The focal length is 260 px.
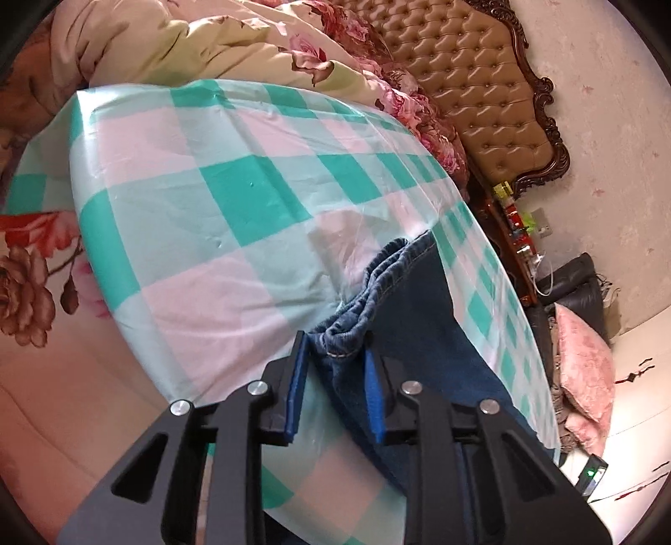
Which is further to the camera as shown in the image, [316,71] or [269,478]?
[316,71]

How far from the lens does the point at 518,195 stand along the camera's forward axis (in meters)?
1.12

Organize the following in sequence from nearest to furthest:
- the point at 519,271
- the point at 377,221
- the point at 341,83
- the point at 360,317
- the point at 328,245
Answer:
the point at 360,317 < the point at 328,245 < the point at 377,221 < the point at 341,83 < the point at 519,271

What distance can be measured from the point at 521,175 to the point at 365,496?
4.948 feet

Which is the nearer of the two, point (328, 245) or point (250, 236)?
point (250, 236)

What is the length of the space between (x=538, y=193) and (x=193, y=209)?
5.326 feet

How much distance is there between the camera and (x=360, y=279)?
0.18m

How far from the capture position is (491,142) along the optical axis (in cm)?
105.2

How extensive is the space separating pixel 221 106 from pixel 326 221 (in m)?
0.13

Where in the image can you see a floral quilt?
(189, 46)

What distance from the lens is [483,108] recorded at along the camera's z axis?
3.231 ft

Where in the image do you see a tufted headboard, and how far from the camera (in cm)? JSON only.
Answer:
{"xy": [474, 84], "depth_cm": 94.0}

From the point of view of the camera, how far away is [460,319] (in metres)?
0.27

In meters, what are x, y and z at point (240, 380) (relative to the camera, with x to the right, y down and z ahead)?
(-0.041, 0.045, 0.101)

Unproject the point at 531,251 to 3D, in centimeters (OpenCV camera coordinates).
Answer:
(98.3, -12.4, 102.1)

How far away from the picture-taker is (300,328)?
0.13 m

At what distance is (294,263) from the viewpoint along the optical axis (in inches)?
5.74

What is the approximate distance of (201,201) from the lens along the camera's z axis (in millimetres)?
120
